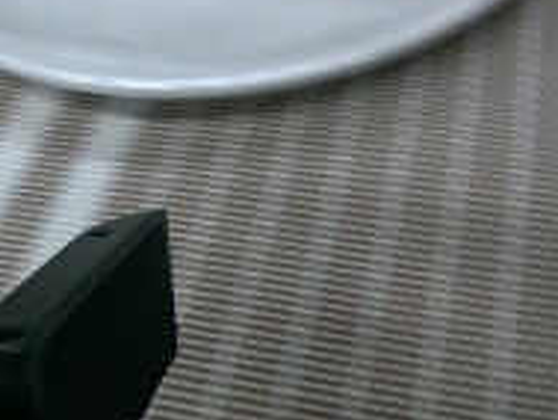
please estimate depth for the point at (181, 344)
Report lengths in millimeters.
127 mm
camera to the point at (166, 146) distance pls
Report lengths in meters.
0.15 m
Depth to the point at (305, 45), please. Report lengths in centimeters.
15 cm
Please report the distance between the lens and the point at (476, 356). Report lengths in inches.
5 in
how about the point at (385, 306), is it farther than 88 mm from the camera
Yes
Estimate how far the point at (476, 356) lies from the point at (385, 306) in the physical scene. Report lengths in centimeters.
2 cm
